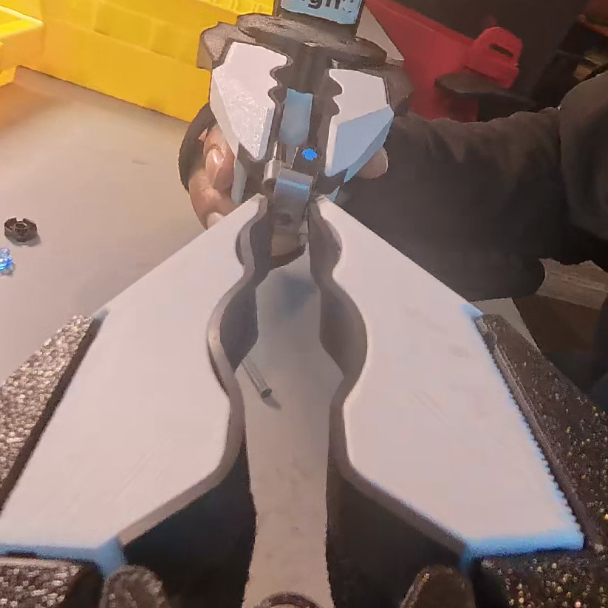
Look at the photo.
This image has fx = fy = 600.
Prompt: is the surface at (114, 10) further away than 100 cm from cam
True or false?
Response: false

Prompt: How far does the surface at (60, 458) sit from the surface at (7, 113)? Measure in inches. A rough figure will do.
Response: 16 in

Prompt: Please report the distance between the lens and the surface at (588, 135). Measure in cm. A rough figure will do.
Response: 41 cm

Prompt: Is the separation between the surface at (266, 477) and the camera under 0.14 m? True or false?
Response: false

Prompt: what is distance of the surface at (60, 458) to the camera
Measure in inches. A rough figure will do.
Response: 3 in

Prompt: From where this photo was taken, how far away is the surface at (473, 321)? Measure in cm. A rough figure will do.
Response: 10 cm

